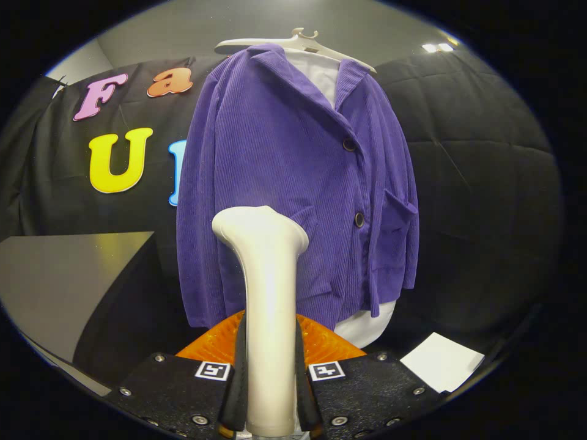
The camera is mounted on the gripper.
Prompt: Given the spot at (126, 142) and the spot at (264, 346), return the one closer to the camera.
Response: the spot at (264, 346)

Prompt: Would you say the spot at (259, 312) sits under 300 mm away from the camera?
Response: yes

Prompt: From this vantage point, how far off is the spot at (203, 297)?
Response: 239 mm

